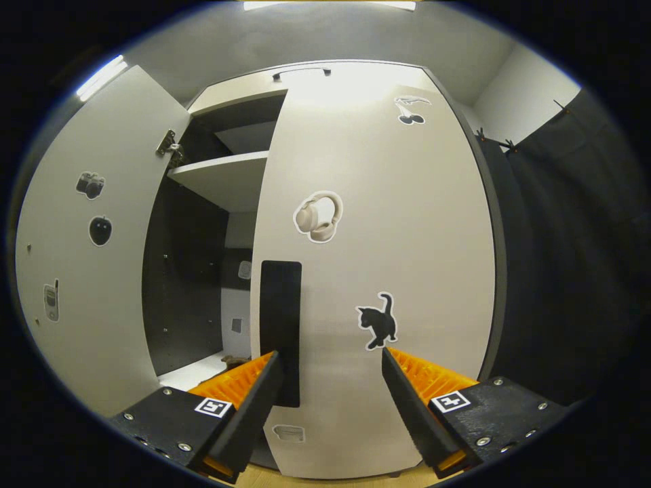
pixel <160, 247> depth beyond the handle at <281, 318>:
14.9 cm.
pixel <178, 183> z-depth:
33.5 cm.
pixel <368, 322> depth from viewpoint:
18.1 cm.
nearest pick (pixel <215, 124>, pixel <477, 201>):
Pixel <477, 201>.
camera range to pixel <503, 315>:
16.8 cm.
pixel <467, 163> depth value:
20.9 cm.
